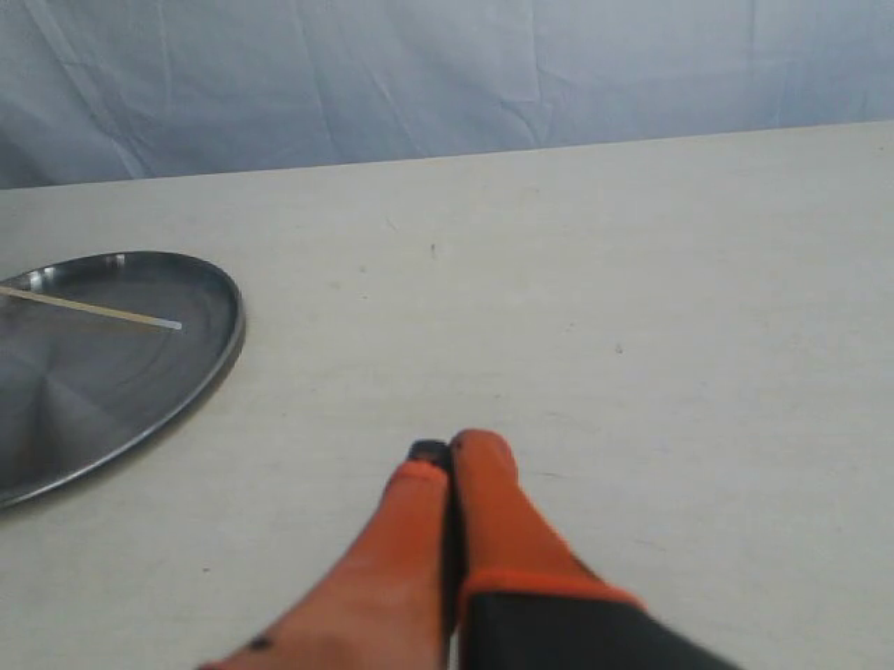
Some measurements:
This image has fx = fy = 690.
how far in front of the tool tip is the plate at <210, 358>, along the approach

Approximately 0.298 metres.

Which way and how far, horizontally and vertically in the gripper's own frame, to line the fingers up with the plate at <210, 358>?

Left: 0.147 metres / down: 0.110 metres.

